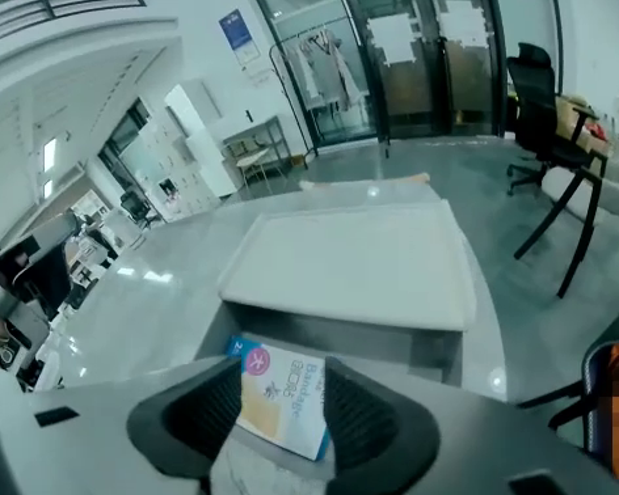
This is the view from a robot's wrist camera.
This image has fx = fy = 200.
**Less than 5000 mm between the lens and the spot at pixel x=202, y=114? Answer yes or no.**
Yes

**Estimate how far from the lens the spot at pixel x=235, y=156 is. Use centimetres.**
249.9 cm

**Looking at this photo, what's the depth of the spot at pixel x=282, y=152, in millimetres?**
2450 mm

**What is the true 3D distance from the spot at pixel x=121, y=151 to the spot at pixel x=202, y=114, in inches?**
133.8 in

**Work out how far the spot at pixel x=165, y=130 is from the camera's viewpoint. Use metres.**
2.170 m

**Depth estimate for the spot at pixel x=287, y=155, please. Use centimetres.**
252.1 cm

